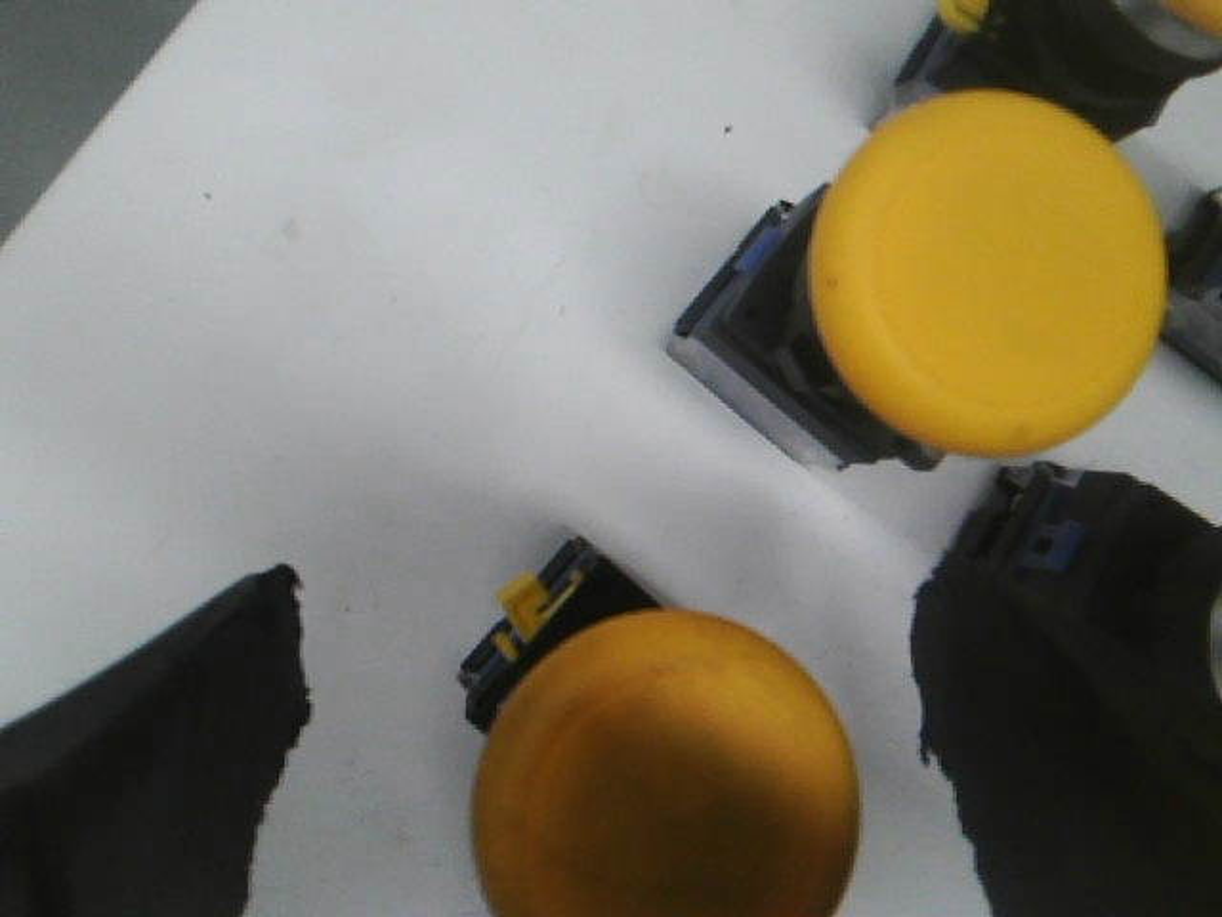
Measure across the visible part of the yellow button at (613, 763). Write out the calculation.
Physical span ~ 3.7 cm
Edges: (480, 763), (854, 763)
Span in pixels = 854 - 480 = 374 px
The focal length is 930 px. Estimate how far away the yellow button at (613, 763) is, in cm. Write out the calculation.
Depth = focal length * physical span / span in pixels = 930 * 3.7 / 374 = 9.2 cm
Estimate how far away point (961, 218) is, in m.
0.096
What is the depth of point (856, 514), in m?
0.171
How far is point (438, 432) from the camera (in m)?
0.163
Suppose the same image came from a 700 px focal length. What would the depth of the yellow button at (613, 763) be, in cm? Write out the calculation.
Depth = focal length * physical span / span in pixels = 700 * 3.7 / 374 = 6.9 cm
